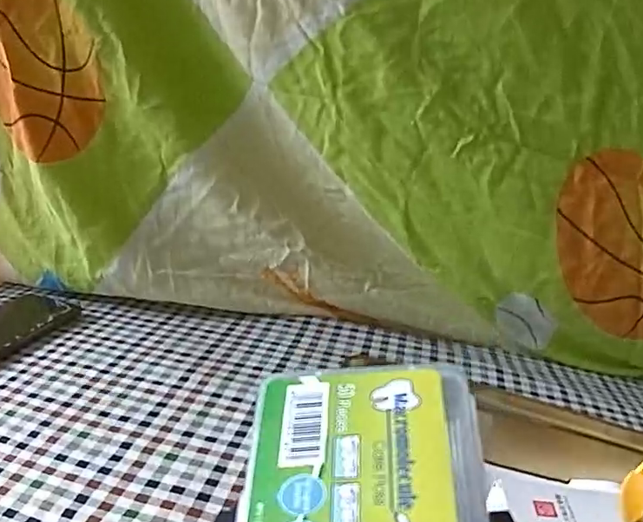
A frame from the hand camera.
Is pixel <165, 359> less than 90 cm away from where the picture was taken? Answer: Yes.
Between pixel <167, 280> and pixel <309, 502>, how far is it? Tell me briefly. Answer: Pixel <309, 502> and pixel <167, 280> sit about 37.2 cm from each other.
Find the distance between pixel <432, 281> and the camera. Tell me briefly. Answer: The distance from the camera to pixel <432, 281> is 44.3 cm.
